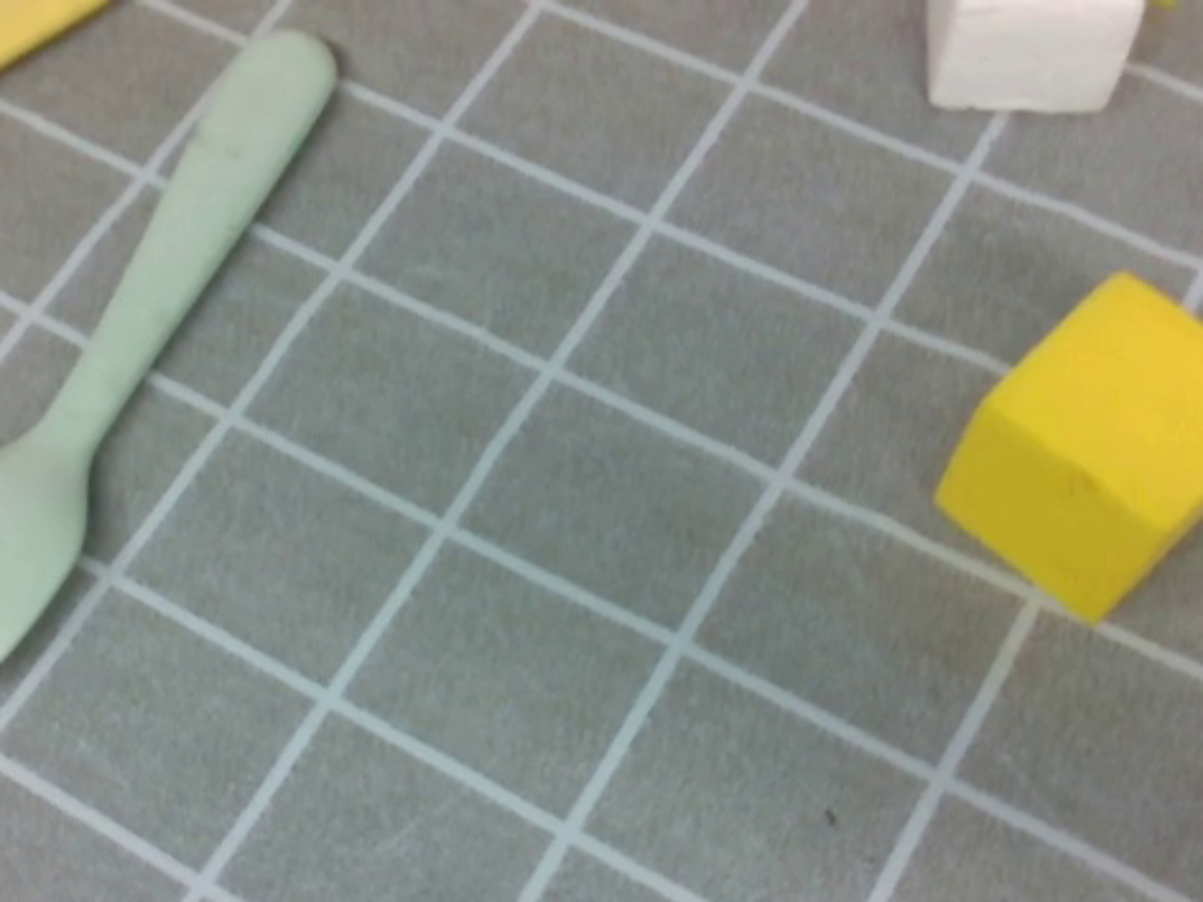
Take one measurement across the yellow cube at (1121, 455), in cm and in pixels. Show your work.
Real size ~ 3.6 cm
Opposite edges: (1016, 365), (1196, 519)
Size in the image = sqrt((1196 - 1016)**2 + (519 - 365)**2) = 237 px
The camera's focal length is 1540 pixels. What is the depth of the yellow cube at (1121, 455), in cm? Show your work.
Distance from the camera = focal length * real size / size in the image = 1540 * 3.6 / 237 = 23.4 cm
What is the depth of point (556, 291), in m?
0.30
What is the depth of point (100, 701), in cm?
27.6
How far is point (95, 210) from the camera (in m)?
0.32
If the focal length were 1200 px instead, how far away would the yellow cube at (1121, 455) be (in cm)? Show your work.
Distance from the camera = focal length * real size / size in the image = 1200 * 3.6 / 237 = 18.2 cm
